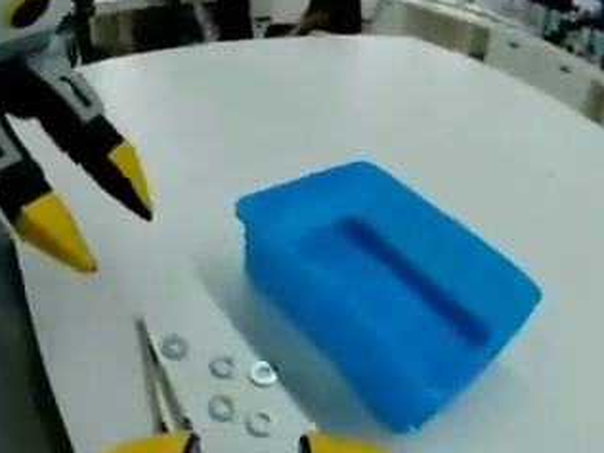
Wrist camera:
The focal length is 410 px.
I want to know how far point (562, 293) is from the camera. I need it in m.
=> Approx. 0.300 m.
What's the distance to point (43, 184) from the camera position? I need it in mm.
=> Approx. 167 mm.
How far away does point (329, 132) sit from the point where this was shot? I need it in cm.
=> Approx. 47.0 cm.
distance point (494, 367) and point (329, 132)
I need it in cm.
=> Approx. 32.4 cm.
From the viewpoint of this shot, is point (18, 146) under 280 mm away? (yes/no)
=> Yes.
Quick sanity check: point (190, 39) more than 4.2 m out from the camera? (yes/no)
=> No.
